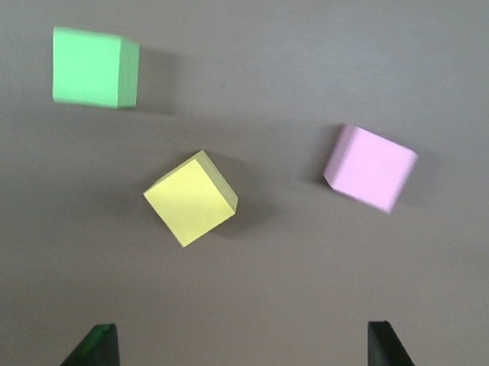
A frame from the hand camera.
Question: To shift a digital zoom from framing the yellow block at (193, 198) to framing the green block at (95, 65), which horizontal direction must the view pan in the image, right or left?
Answer: left

Question: Reading the image line by line, starting at the top like a page of text, which of the yellow block at (193, 198) or the green block at (95, 65) comes earlier?
Answer: the green block

Question: Suppose the image is rotated 180 degrees. Which of the yellow block at (193, 198) or the green block at (95, 65) would end up nearer the bottom edge?
Answer: the green block

Question: If the green block at (95, 65)'s image x-coordinate (increasing rightward) were mistakenly reported using the yellow block at (193, 198)'s, would the value be too small or too large?
Answer: too large

